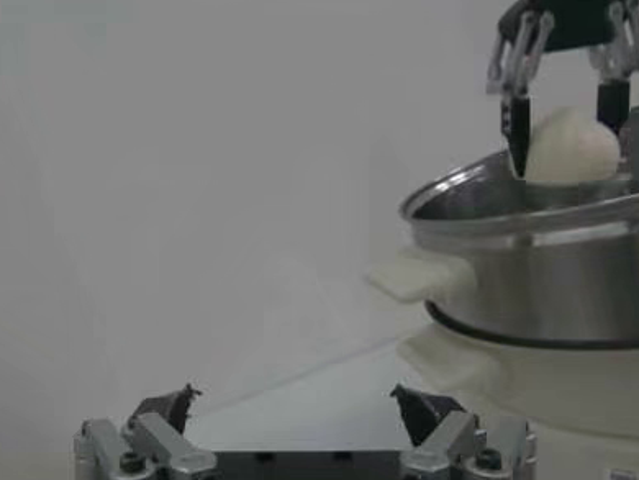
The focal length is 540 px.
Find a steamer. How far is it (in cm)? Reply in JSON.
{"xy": [625, 284], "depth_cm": 25.0}
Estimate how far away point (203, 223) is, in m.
0.67
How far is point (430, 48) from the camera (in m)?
0.65
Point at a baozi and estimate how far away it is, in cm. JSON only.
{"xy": [567, 143], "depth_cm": 37.5}
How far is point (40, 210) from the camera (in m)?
0.64
